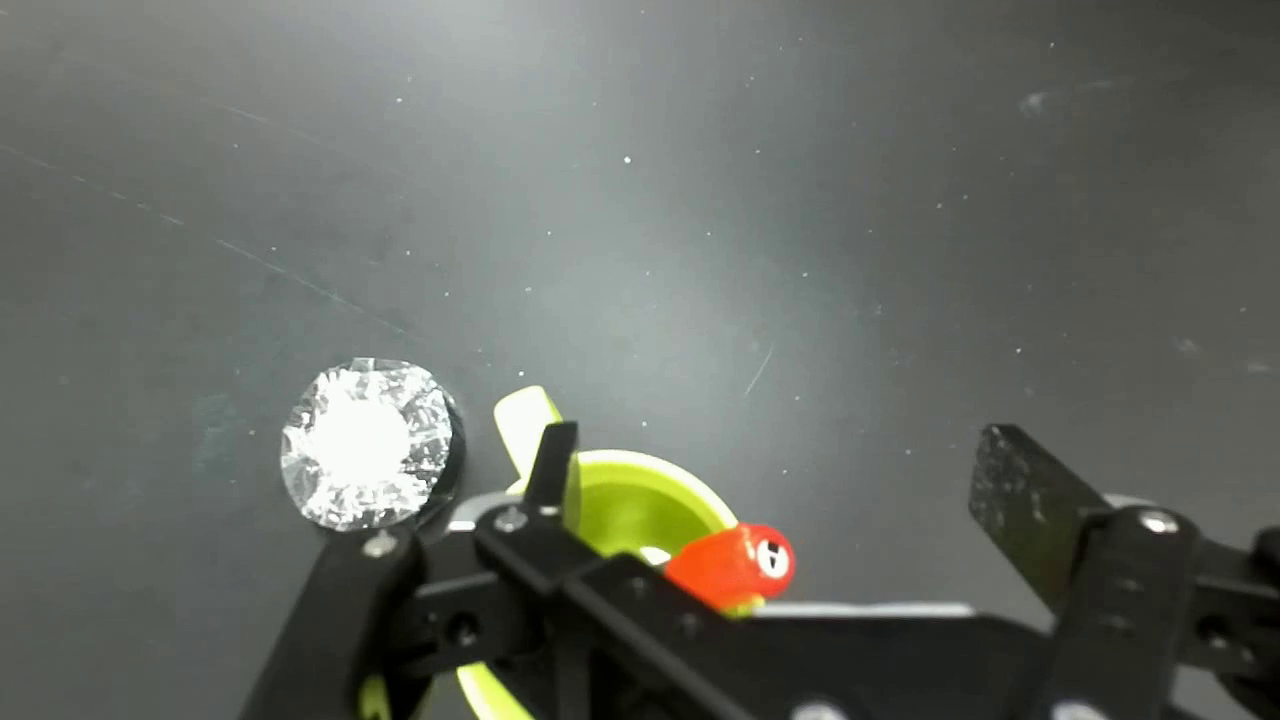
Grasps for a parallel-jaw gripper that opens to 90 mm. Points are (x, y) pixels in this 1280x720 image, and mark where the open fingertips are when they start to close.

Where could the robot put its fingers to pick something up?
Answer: [[325, 548], [432, 354]]

